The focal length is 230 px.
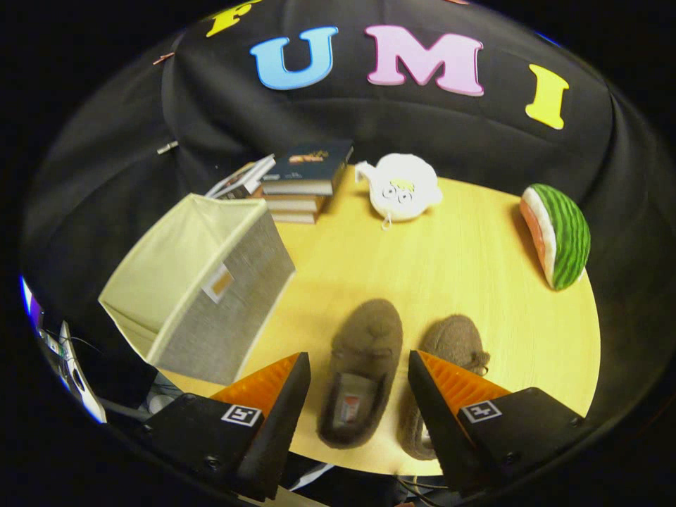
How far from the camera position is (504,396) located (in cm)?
5.9

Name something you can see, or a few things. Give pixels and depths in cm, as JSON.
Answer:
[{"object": "watermelon-slice plush", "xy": [558, 236], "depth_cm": 27.6}, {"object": "white plush toy", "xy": [403, 186], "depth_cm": 42.1}, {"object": "fabric storage box", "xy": [201, 288], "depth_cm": 21.1}, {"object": "round wooden table", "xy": [467, 267], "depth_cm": 36.5}]

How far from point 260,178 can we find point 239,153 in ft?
1.83

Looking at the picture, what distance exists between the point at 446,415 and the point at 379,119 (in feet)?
2.61

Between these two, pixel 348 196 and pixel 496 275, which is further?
pixel 348 196

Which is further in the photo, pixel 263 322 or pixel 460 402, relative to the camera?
pixel 263 322

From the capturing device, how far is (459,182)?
0.60 metres

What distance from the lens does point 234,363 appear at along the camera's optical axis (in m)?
0.28

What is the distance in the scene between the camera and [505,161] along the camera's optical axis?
0.57 meters

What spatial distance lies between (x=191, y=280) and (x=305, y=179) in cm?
32.0

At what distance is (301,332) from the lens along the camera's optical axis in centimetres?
32.4

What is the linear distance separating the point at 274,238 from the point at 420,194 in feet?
0.96

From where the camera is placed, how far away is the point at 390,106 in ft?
1.86

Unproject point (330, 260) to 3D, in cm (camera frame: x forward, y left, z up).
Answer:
(42.3, 1.4, -1.4)

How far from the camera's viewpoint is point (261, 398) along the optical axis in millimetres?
86

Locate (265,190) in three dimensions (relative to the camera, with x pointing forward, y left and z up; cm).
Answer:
(45.0, 15.4, 15.0)

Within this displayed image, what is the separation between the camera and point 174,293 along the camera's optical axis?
357mm

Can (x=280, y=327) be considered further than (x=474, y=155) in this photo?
No
